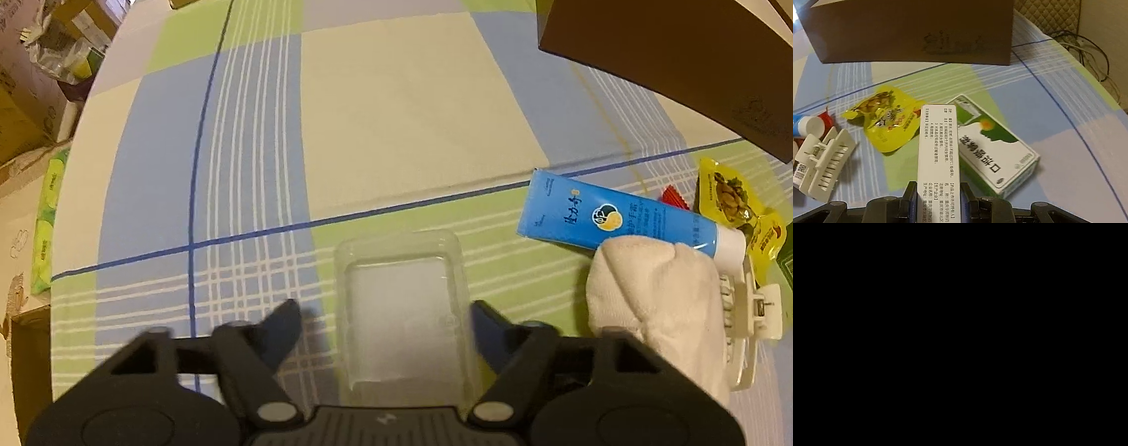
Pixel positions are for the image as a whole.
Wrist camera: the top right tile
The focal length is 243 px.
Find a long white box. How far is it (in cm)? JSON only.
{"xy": [937, 139], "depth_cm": 14.8}
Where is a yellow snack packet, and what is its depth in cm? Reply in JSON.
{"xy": [887, 119], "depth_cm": 28.6}
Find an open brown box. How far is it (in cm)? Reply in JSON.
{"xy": [913, 27], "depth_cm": 31.4}
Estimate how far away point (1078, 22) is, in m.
0.79
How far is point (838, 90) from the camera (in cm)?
35.6
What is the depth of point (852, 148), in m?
0.28
